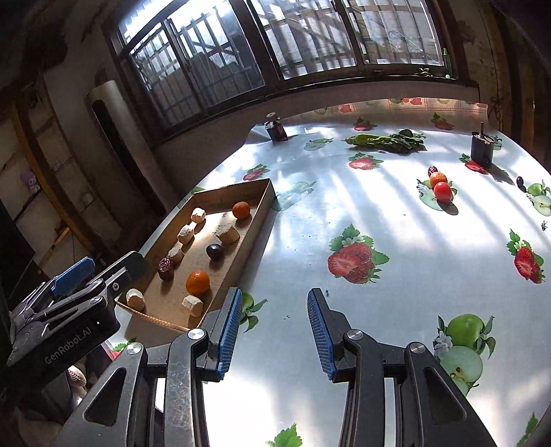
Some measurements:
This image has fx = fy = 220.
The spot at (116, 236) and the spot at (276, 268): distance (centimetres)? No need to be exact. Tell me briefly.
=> Roughly 199 centimetres.
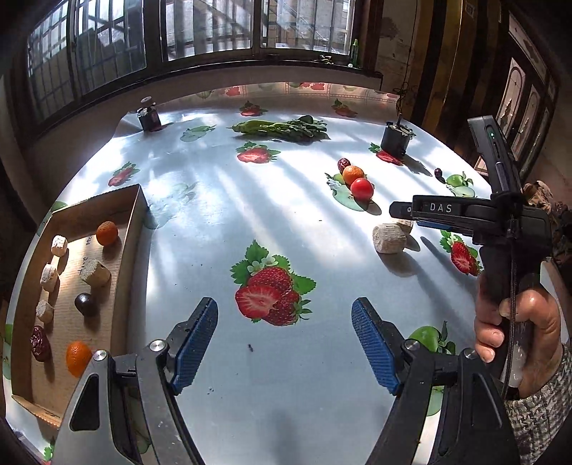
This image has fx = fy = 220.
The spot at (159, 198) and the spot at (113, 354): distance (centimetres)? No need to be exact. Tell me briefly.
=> Roughly 22 centimetres.
